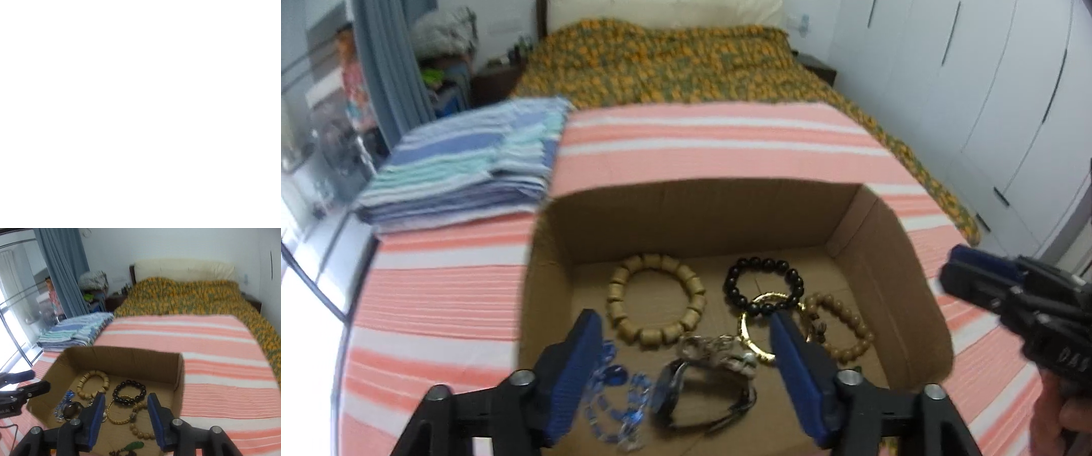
Find which of pixel <67, 275> and pixel <51, 359> lies farther from the camera. Answer: Pixel <67, 275>
What's the camera depth reading for pixel <119, 255> in m? No need to be exact. Answer: 2.0 metres
Looking at this photo, what's the depth of pixel <193, 325> in m? No need to be exact. Answer: 0.5 metres
Work out how far pixel <95, 348> is from the camera's viewpoint. Use m. No need to be exact. Answer: 0.3 metres
